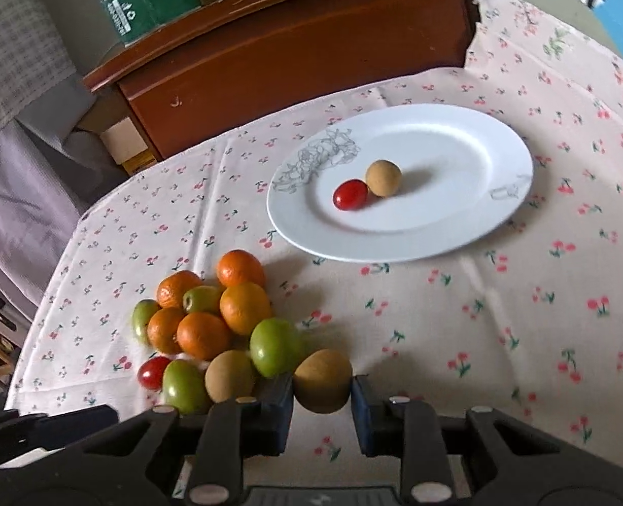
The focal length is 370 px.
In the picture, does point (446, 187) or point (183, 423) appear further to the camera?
point (446, 187)

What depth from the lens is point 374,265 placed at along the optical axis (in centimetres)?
23.3

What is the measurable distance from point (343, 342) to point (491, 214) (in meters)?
0.119

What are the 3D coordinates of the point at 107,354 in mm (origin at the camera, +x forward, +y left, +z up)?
(260, 163, -76)

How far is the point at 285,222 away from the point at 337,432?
15.3 centimetres

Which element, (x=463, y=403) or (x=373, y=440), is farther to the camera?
(x=463, y=403)

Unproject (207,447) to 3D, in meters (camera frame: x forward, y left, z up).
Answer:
(0.068, 0.022, -0.040)

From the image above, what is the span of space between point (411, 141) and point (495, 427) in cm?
27.9

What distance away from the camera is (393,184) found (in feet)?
0.833

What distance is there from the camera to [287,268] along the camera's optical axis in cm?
25.8

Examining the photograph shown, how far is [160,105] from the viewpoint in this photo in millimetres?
435

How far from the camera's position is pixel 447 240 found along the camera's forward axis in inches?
8.31

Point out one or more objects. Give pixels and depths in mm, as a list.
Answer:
- tan fruit [323,381]: 132 mm

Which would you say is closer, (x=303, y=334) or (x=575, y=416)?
(x=575, y=416)

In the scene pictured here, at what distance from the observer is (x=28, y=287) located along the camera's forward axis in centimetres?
59.3

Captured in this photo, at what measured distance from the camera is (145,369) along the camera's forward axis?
21.5 centimetres

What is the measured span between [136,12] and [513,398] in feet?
1.619

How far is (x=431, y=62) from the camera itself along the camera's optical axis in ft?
1.329
